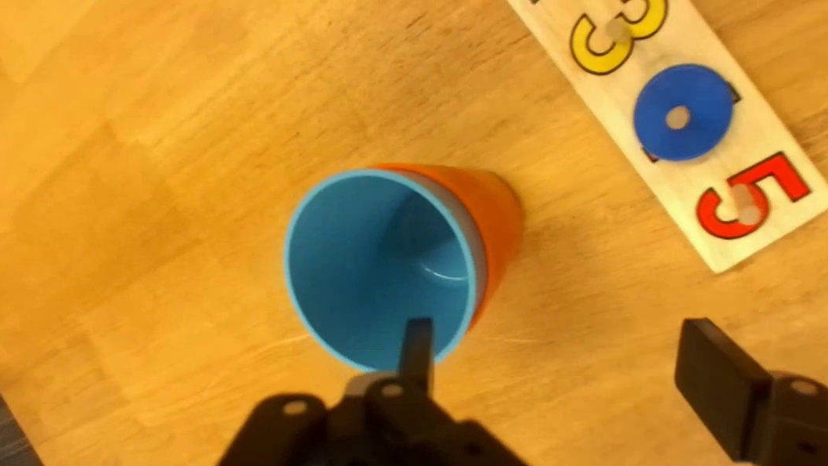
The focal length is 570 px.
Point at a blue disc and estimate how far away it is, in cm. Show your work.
Pixel: (689, 87)
Edges: (634, 112), (732, 112)
Size in the image = 732 - 634 = 98 px
Actual size ≈ 3.7 cm
Distance = focal length * actual size / size in the image = 570 * 3.7 / 98 = 21.5 cm
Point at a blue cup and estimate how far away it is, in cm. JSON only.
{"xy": [383, 243], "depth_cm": 27.0}
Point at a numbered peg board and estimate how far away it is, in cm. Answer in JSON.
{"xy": [759, 159], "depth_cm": 23.3}
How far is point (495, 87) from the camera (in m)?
0.274
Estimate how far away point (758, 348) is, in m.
0.267
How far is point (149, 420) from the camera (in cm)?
44.3
